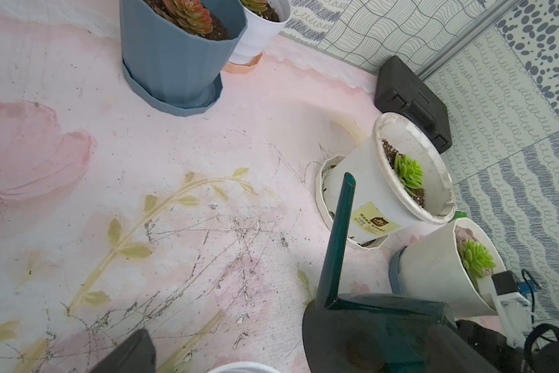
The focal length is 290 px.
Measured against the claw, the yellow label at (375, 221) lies right.
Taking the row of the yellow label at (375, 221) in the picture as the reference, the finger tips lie below it.
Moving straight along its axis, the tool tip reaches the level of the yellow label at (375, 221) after 285 mm.
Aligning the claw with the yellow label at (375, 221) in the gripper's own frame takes 123 mm right and 149 mm down.
